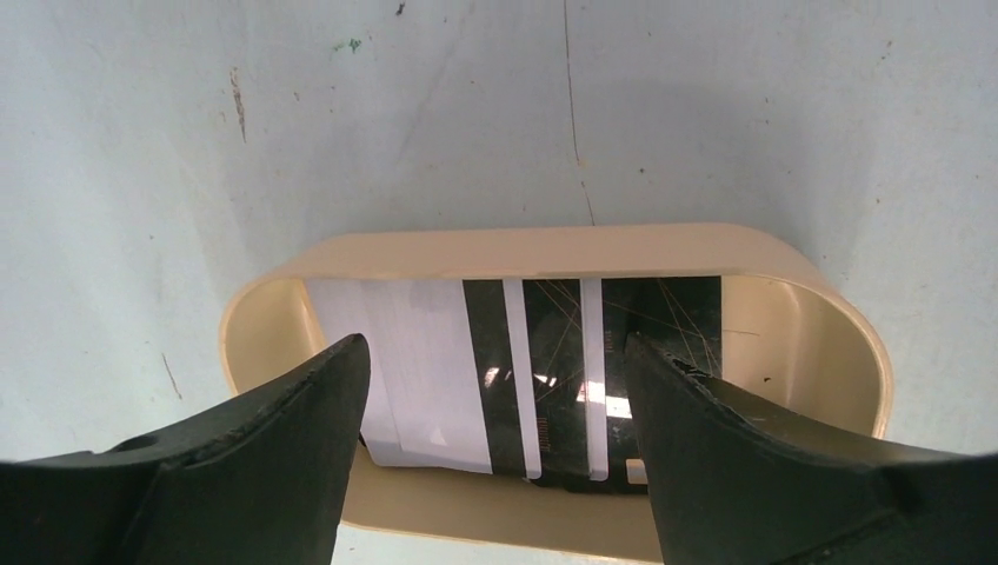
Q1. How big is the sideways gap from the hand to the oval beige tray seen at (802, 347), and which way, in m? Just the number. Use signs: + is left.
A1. -0.10

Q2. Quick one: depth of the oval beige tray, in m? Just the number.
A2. 0.16

